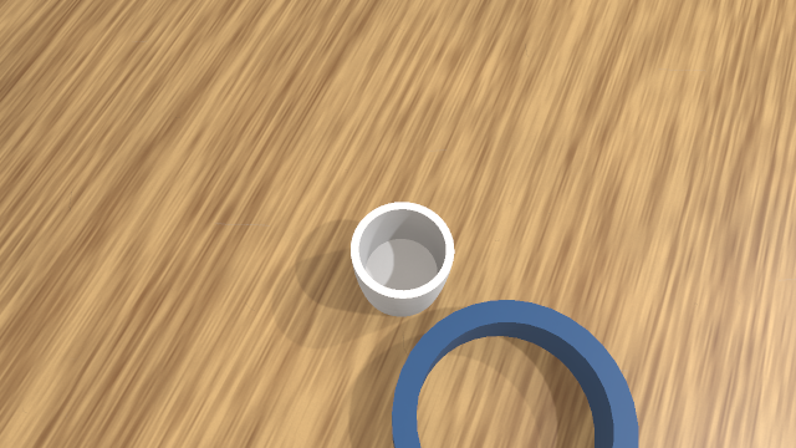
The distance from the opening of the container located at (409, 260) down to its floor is 1.1 inches.
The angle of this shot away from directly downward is 24°.
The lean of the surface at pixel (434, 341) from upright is 90°.
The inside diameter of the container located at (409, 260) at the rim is 1.4 inches.
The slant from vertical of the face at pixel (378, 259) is 89°.
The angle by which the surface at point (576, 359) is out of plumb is 1°.
